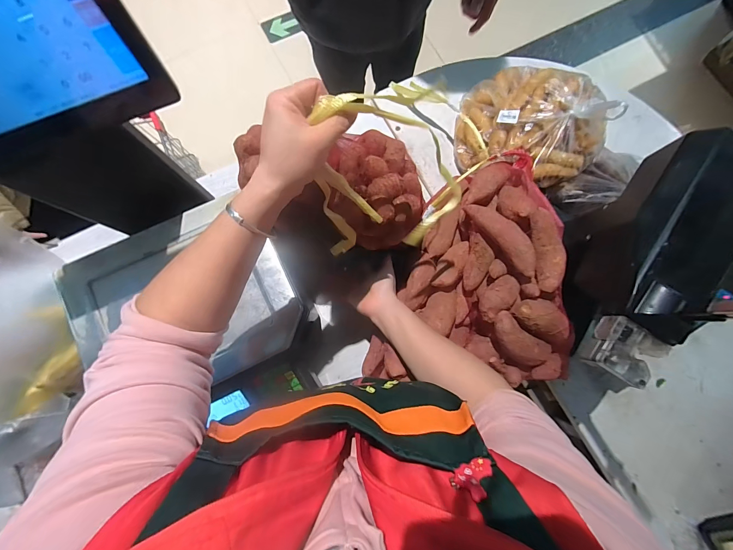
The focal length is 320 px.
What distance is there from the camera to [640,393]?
62.6 cm

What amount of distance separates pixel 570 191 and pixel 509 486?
0.605 metres

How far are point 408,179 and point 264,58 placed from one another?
161.3cm

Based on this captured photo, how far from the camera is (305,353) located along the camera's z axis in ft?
1.921

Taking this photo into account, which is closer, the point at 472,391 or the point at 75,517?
the point at 75,517

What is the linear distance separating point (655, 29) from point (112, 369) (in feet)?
8.538

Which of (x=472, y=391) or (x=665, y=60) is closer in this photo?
(x=472, y=391)

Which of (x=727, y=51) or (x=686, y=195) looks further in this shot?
(x=727, y=51)

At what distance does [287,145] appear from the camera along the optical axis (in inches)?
11.08

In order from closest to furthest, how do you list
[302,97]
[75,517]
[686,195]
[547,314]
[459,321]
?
[75,517] → [302,97] → [686,195] → [547,314] → [459,321]

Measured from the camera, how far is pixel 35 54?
26.7cm

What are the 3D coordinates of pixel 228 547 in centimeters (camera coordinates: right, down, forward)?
(-7.1, 14.0, 16.4)

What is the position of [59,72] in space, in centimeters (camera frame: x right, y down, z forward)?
(-27.2, -17.9, 28.2)

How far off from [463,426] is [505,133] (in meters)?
0.589

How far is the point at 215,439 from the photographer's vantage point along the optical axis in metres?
0.275

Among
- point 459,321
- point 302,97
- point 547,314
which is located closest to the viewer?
point 302,97

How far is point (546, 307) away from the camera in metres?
0.486

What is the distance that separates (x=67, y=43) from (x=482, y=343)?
620 mm

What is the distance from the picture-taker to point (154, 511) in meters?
0.185

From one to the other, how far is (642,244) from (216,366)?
1.962ft

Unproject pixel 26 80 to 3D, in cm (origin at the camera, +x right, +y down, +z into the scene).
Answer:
(-29.6, -16.9, 27.7)

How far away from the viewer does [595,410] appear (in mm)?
641

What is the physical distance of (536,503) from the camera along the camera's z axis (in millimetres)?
208
